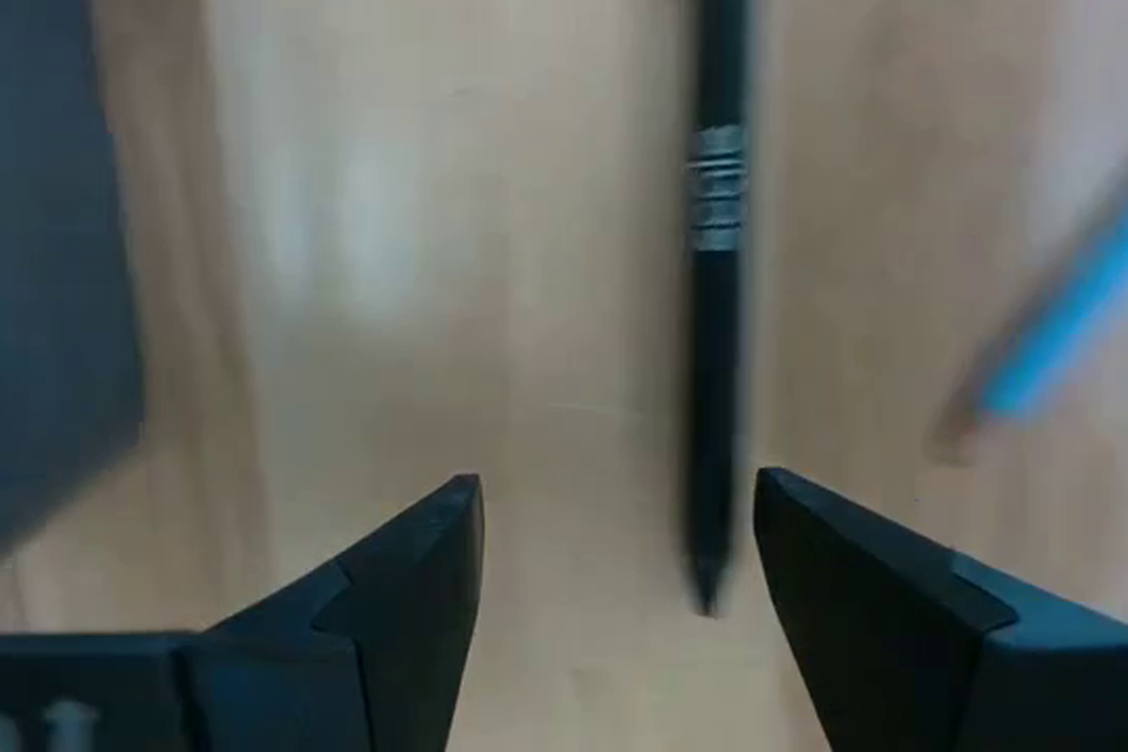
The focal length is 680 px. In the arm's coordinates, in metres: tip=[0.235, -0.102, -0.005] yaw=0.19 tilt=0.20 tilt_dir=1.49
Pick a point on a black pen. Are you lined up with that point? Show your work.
Black pen: pixel (715, 314)
Spot straight below the gripper: (609, 486)
Gap right in the image: about 0.018 m
Gap up in the image: about 0.029 m
Image right, in the arm's axes = (cos(yaw), sin(yaw)) = (cos(0.19), sin(0.19)) = (0.982, 0.189)
Image up, in the arm's axes = (-sin(yaw), cos(yaw)) = (-0.189, 0.982)
Move = gap right * image right + gap up * image up = 0.018 * (0.982, 0.189) + 0.029 * (-0.189, 0.982) = (0.012, 0.032) m
Goal = tip + move = (0.235, -0.102) + (0.012, 0.032) = (0.247, -0.070) m
Length of the move = sqrt(0.012^2 + 0.032^2) = 0.034 m
Lined up (within 0.02 m)? 0.034 >= 0.02, so no
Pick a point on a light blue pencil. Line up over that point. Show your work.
Light blue pencil: pixel (1101, 272)
Spot straight below the gripper: (609, 486)
Gap right in the image: about 0.084 m
Gap up in the image: about 0.036 m
Image right, in the arm's axes = (cos(yaw), sin(yaw)) = (cos(0.19), sin(0.19)) = (0.982, 0.189)
Image up, in the arm's axes = (-sin(yaw), cos(yaw)) = (-0.189, 0.982)
Move = gap right * image right + gap up * image up = 0.084 * (0.982, 0.189) + 0.036 * (-0.189, 0.982) = (0.076, 0.051) m
Goal = tip + move = (0.235, -0.102) + (0.076, 0.051) = (0.311, -0.051) m
Length of the move = sqrt(0.076^2 + 0.051^2) = 0.092 m
Already lined up (within 0.02 m)? 0.092 >= 0.02, so no
